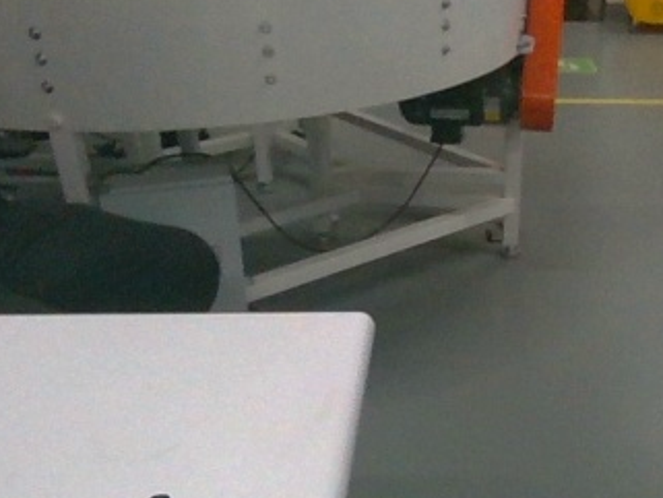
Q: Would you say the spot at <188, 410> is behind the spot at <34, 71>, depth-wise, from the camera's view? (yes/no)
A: No
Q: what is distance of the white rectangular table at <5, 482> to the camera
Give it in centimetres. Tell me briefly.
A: The camera is 50.7 centimeters from the white rectangular table at <5, 482>.
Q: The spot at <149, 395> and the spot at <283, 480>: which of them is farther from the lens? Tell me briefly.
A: It would be the spot at <149, 395>.
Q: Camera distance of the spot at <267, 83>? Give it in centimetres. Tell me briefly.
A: About 152.7 centimeters from the camera.
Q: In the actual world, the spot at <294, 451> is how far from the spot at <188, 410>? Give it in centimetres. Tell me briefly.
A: Roughly 8.6 centimeters.
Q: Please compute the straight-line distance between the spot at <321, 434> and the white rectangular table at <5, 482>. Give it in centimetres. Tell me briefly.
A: Roughly 18.2 centimeters in a straight line.
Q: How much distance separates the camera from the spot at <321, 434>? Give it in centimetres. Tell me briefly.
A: That's 51.2 centimeters.
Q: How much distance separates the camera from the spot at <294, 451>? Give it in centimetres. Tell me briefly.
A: I'd say 50.0 centimeters.
